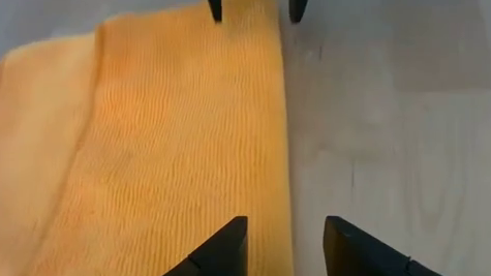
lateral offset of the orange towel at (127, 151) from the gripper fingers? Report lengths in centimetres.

7.1 cm left, more or less.

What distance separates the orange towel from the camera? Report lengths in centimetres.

16.2 cm.

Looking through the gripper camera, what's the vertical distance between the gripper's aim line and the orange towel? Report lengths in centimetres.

Approximately 1.3 cm up.

